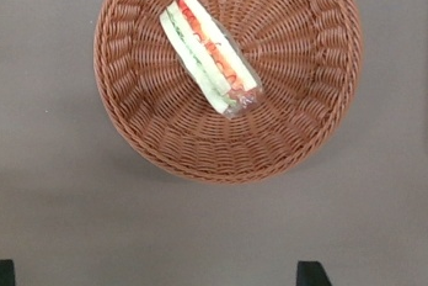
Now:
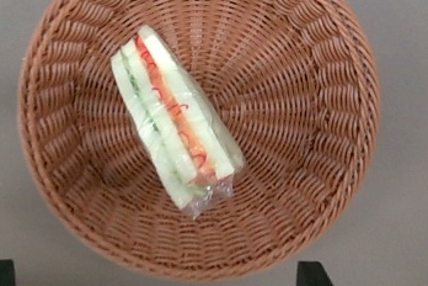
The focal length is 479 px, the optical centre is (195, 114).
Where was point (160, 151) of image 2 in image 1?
[202, 75]
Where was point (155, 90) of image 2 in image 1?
[196, 35]
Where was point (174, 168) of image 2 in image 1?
[213, 86]
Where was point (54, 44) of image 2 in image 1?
[119, 7]
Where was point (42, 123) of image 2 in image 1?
[111, 67]
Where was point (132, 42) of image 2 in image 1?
[174, 3]
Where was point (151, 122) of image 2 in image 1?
[194, 57]
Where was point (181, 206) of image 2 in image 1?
[221, 111]
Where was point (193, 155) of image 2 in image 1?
[227, 76]
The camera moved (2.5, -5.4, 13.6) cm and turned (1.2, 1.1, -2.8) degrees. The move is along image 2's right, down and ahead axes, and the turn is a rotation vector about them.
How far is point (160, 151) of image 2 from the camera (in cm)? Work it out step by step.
Match in image 1: (202, 75)
Lens distortion: small
With the camera's turn undone = (202, 75) rotated by (-1.2, -1.1, 2.8) degrees = (194, 85)
Shift in y = 85 - 151 = -66 px
Pixels from centre = 85 - 114 = -29 px
Depth = (focal length * move down - pixels from centre * move ahead) / shift = (479 * (-5.4) - (-29) * 13.6) / (-66) = (-2586.6 - (-394.4)) / (-66) = -2192.2 / (-66) = 33.2 cm
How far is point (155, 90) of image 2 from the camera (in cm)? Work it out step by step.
Match in image 1: (196, 35)
Lens distortion: small
With the camera's turn undone = (196, 35) rotated by (-1.2, -1.1, 2.8) degrees = (190, 45)
Shift in y = 45 - 90 = -45 px
Pixels from centre = 45 - 114 = -69 px
Depth = (focal length * move down - pixels from centre * move ahead) / shift = (479 * (-5.4) - (-69) * 13.6) / (-45) = (-2586.6 - (-938.4)) / (-45) = -1648.2 / (-45) = 36.6 cm
